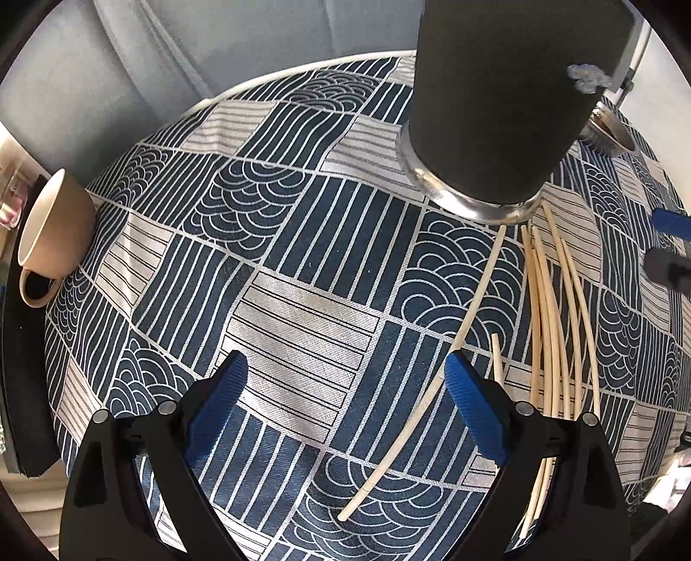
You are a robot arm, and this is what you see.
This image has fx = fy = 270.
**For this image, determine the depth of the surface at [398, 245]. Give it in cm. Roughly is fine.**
Approximately 15 cm.

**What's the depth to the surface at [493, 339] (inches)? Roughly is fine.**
Approximately 5 in.

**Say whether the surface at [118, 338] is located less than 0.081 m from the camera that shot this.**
No.

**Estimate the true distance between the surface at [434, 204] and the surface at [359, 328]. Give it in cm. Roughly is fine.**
Approximately 9 cm.

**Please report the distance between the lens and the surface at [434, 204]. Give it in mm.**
Approximately 155 mm.

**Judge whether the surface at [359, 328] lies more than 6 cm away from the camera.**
Yes.

